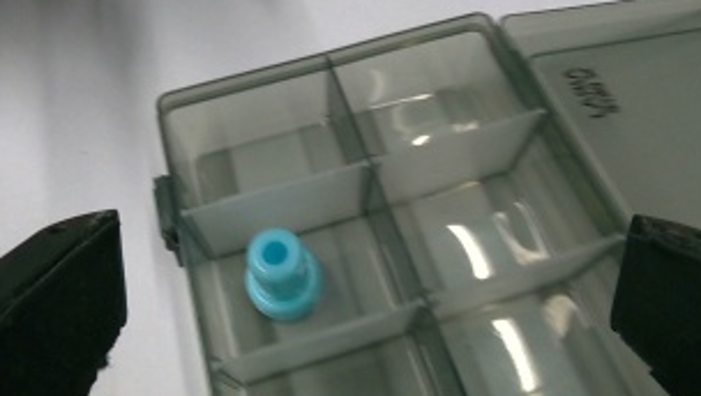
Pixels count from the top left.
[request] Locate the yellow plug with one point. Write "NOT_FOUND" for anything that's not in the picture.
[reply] NOT_FOUND
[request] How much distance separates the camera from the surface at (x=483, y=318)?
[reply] Approximately 18.3 centimeters.
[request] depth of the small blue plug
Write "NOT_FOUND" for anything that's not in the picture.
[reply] Approximately 15.0 centimeters.
